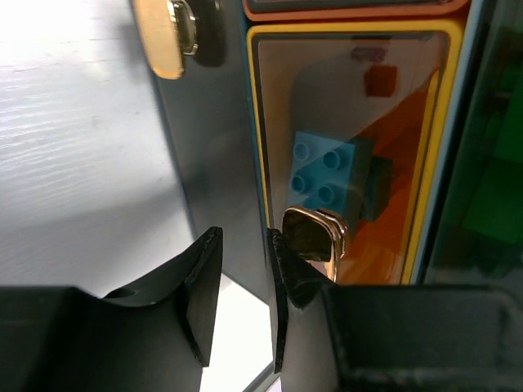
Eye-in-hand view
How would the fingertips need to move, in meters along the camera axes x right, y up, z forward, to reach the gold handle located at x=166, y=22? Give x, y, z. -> (-0.030, 0.087, -0.022)
